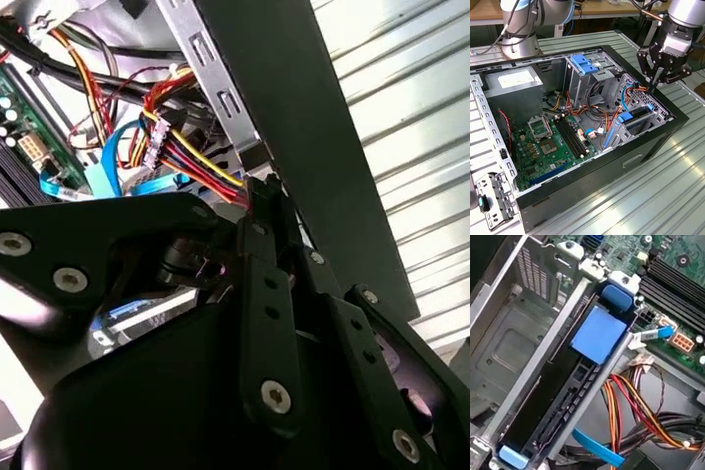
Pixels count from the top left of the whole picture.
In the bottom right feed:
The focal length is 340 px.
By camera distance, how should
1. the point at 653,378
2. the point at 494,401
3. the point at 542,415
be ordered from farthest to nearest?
1. the point at 653,378
2. the point at 494,401
3. the point at 542,415

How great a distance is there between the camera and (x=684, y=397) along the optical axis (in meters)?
0.351

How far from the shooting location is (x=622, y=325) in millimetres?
192

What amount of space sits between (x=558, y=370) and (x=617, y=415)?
11.4 centimetres

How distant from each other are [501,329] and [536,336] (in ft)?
0.115

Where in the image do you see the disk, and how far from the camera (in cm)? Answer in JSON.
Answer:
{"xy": [570, 394], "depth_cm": 19.1}

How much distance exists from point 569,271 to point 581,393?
0.074 meters

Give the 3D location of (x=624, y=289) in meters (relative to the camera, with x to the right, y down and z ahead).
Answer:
(0.019, -0.034, 0.191)

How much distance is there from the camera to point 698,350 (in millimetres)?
342

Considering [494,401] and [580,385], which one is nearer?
[580,385]

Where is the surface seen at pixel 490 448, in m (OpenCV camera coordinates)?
(-0.054, 0.054, 0.181)

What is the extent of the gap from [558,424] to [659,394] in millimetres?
177

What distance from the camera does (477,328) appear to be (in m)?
0.289

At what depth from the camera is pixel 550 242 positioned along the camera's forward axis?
32.7 cm

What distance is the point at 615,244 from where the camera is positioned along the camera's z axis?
33.9 cm

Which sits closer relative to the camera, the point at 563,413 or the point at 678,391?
the point at 563,413

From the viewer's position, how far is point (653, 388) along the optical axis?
1.138ft

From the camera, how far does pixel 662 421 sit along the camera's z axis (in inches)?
11.69
